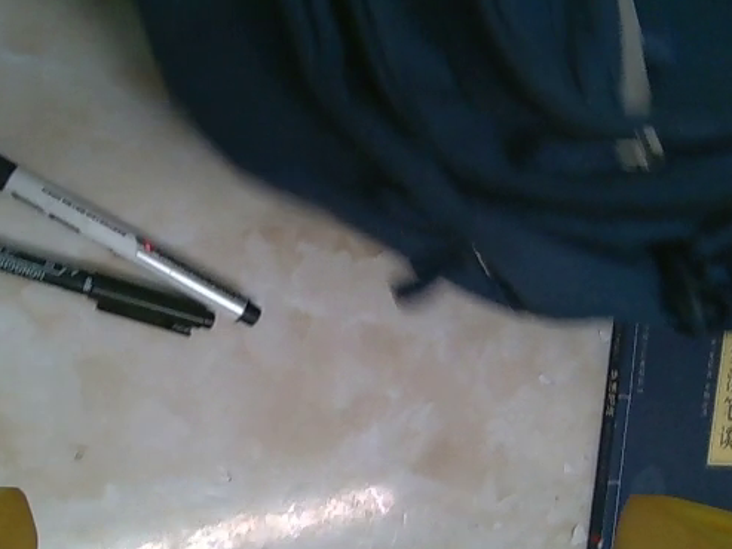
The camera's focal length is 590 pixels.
- What's the camera's distance to the slim black pen at (18, 260), in cm? Tell me briefly.
- Depth: 18.6 centimeters.
- hey which is further back, the slim white-barrelled pen at (77, 212) or pixel (570, 482)
Tell me briefly.
- Pixel (570, 482).
- distance from camera to pixel (609, 143), in cm? Tell me briefly.
- That's 19.4 centimeters.
- How far into the scene is pixel (452, 214), counting from the camera, in cm? Tell me briefly.
- Close to 20.1 centimeters.
